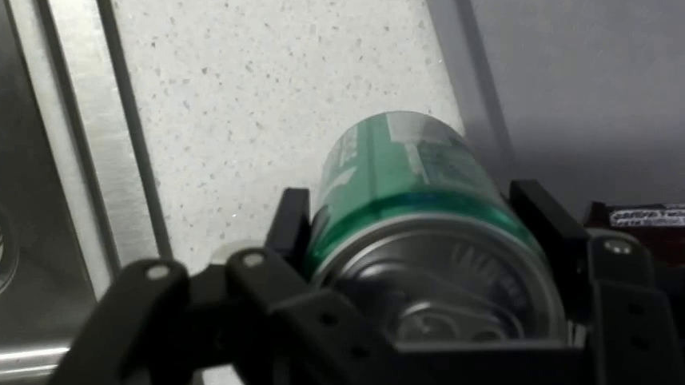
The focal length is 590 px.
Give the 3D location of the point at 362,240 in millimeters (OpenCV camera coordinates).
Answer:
(4, 10, 125)

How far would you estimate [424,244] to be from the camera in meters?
0.124

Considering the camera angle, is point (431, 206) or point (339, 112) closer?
point (431, 206)

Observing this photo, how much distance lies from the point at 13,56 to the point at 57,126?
0.434 feet

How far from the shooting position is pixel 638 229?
283mm

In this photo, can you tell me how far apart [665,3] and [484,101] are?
0.290 feet

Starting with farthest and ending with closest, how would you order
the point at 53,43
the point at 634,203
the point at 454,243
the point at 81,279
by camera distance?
the point at 81,279
the point at 634,203
the point at 53,43
the point at 454,243

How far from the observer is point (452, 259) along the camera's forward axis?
0.124m

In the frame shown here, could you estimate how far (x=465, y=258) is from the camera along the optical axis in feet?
0.409

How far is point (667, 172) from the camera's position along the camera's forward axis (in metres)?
0.296

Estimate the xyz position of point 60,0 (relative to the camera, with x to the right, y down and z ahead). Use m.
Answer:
(-0.134, -0.091, 0.266)

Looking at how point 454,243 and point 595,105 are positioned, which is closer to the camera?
point 454,243

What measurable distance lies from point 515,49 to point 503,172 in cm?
6.0

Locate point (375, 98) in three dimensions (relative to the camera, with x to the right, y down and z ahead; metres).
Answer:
(0.016, -0.046, 0.285)

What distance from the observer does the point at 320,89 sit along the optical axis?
0.926ft

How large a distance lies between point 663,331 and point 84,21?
26.6cm

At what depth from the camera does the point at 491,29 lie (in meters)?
0.274

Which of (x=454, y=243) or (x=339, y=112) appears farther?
(x=339, y=112)

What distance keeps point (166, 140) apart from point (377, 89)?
0.109 meters

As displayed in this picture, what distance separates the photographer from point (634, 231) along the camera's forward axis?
28.4cm

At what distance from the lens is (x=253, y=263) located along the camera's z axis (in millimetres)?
122

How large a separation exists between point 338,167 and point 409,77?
4.93 inches

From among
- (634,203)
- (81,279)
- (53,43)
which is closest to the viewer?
(53,43)
